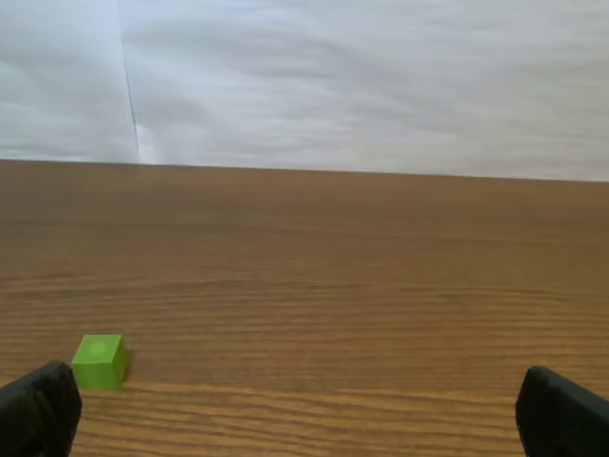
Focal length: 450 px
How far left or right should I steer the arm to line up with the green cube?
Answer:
134 mm left
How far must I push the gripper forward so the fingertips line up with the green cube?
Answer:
156 mm
